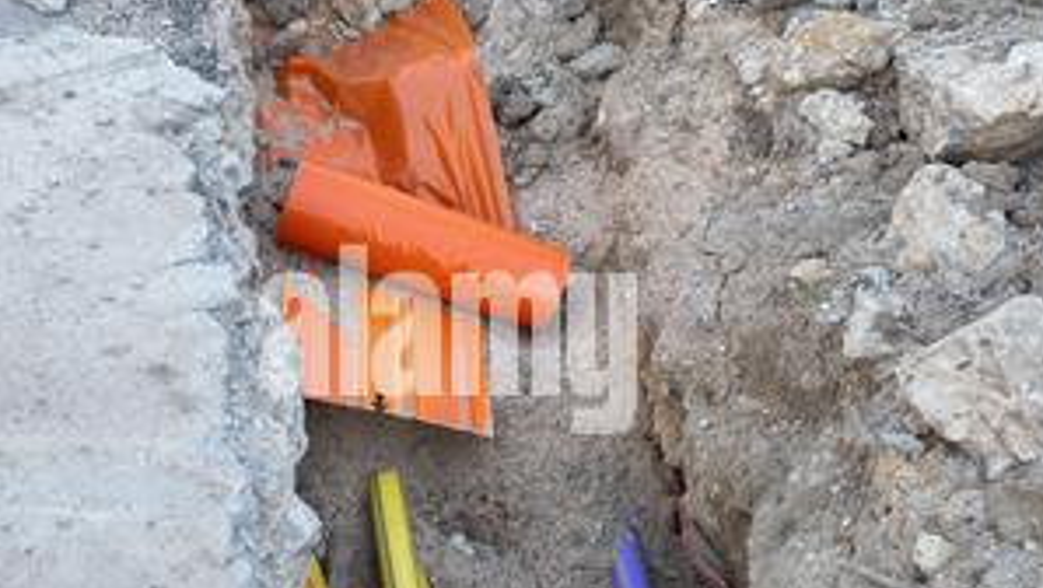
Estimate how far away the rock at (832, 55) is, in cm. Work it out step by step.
Edge pixels: (773, 52), (896, 44)
True size: about 25.0 cm
Apparent size = sqrt((896 - 773)^2 + (52 - 44)^2) = 123 px
Focal length: about 2040 px
Distance = focal length * true size / apparent size = 2040 * 25.0 / 123 = 414.6 cm
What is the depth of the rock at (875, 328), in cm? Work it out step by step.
Edge pixels: (872, 288), (872, 360)
True size: about 12.9 cm
Apparent size = 360 - 288 = 72 px
Distance = focal length * true size / apparent size = 2040 * 12.9 / 72 = 365.5 cm
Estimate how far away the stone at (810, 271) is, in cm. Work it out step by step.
Edge pixels: (787, 273), (833, 269)
True size: about 8.7 cm
Apparent size = sqrt((833 - 787)^2 + (273 - 269)^2) = 46 px
Distance = focal length * true size / apparent size = 2040 * 8.7 / 46 = 385.8 cm
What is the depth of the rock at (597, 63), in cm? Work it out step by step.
Edge pixels: (577, 75), (621, 47)
True size: about 12.1 cm
Apparent size = sqrt((621 - 577)^2 + (75 - 47)^2) = 52 px
Distance = focal length * true size / apparent size = 2040 * 12.1 / 52 = 474.7 cm
